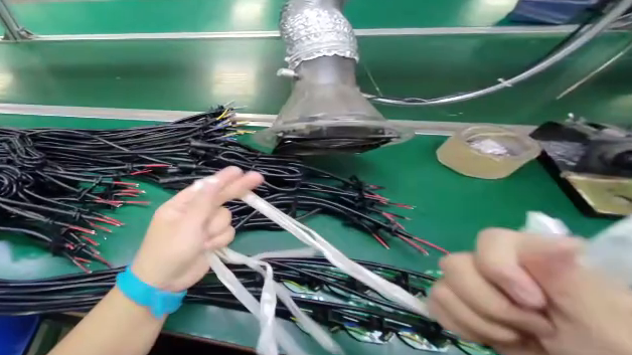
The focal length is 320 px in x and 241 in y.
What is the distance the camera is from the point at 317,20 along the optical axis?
0.43m

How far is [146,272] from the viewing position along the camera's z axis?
227 millimetres

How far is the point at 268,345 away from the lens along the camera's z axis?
0.813ft

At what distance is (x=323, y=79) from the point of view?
0.42 m

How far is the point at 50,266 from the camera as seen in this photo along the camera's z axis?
0.36 meters

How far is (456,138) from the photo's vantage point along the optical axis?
0.54 metres

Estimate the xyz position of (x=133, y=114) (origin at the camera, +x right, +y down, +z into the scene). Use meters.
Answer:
(-0.376, -0.179, 0.605)

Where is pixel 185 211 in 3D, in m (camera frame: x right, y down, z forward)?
(-0.097, 0.039, 0.245)

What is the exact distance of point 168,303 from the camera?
24.2 centimetres

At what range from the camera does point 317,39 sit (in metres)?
0.42

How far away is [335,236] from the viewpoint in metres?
0.44
